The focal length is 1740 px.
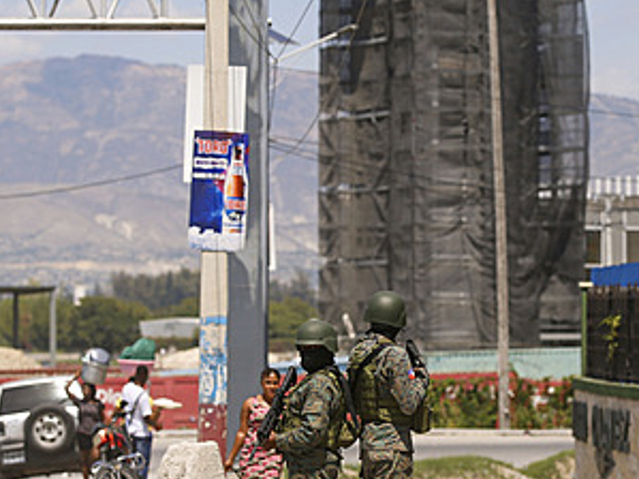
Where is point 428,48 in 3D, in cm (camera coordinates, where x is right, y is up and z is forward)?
(468, 821, 7461)

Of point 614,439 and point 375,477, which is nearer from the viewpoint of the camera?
point 375,477

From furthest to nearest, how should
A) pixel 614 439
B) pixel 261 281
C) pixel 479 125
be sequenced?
pixel 479 125 > pixel 261 281 > pixel 614 439

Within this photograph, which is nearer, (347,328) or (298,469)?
(298,469)

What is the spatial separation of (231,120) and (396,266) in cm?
5268

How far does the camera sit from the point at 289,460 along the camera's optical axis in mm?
12623

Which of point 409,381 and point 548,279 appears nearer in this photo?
point 409,381

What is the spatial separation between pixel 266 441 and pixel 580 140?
220 feet

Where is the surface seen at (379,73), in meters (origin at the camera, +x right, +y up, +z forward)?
(2.70, 7.48, 78.59)

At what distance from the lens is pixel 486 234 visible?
7559cm

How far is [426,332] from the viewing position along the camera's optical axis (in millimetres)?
74027

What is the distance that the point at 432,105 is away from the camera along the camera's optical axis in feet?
246

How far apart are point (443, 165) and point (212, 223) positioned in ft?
177

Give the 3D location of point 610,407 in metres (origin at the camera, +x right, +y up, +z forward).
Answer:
(3.68, -2.12, 22.04)

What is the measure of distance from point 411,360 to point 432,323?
62.2 m

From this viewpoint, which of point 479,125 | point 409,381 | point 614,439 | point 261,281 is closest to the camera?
point 409,381

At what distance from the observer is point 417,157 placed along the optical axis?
75202 mm

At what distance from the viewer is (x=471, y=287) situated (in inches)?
2941

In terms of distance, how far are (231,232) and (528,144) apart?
5632 cm

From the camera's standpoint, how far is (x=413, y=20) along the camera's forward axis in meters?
74.8

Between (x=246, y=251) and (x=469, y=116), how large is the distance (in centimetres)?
4942

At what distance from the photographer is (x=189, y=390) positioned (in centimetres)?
5022

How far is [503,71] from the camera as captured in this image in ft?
246
